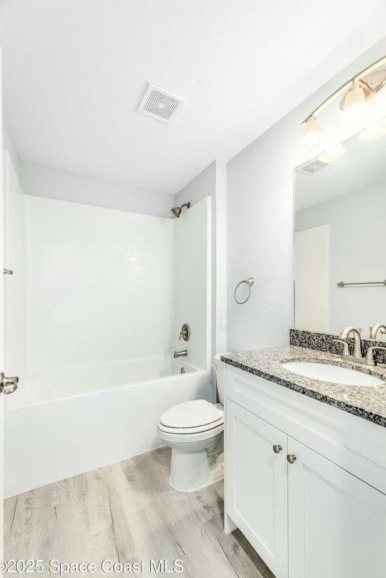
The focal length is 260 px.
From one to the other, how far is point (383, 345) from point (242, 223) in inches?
51.4

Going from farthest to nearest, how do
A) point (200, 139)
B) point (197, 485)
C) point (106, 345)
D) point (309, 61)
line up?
point (106, 345), point (200, 139), point (197, 485), point (309, 61)

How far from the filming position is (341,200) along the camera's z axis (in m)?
1.38

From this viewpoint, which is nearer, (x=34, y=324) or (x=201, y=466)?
(x=201, y=466)

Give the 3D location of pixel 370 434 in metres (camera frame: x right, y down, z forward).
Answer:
(0.46, 0.38, 0.67)

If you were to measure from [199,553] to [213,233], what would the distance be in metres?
2.05

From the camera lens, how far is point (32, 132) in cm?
193

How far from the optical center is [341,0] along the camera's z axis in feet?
3.52

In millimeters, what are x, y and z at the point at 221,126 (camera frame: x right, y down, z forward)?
(199, -1132, 1850)

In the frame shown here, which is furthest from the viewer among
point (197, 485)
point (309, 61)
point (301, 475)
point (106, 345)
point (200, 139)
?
point (106, 345)

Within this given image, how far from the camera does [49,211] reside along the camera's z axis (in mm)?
2421

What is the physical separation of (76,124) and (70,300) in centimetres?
148

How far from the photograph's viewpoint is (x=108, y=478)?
170 centimetres

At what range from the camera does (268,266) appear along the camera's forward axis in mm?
1846

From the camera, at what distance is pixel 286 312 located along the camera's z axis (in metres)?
1.69

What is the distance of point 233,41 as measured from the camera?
1.25 meters

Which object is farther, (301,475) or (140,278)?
(140,278)

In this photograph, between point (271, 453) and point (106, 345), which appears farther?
point (106, 345)

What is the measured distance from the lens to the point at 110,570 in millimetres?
1112

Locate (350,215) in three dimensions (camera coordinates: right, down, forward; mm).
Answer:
(794, -371, 1326)

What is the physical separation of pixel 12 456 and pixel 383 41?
2.93 meters

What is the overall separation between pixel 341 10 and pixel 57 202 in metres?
2.33

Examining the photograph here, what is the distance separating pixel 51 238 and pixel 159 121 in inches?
56.1
